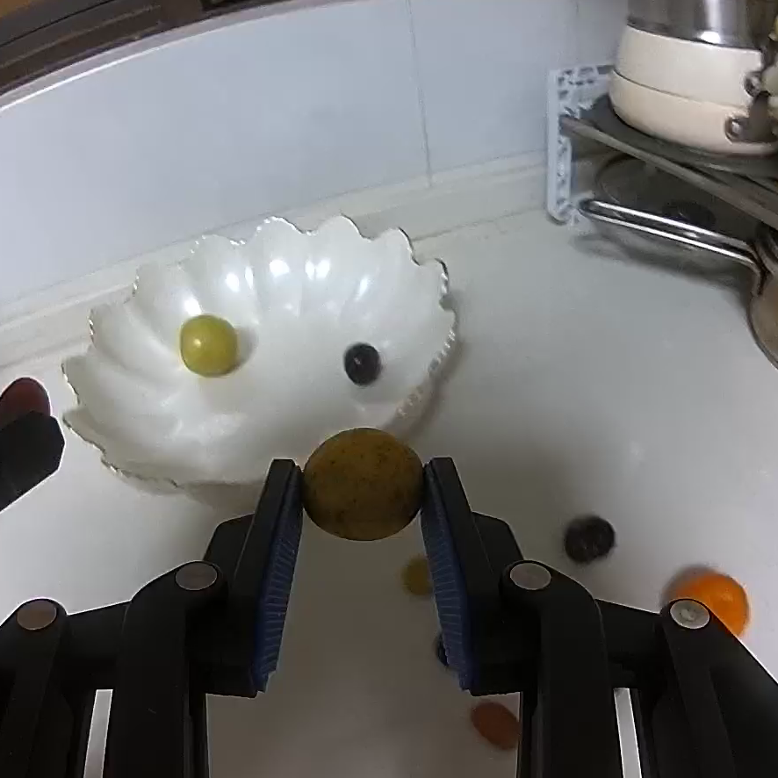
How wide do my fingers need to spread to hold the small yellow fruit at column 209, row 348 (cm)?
4.5
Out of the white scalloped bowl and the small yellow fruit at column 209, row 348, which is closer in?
small yellow fruit
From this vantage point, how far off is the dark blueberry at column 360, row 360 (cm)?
37.7
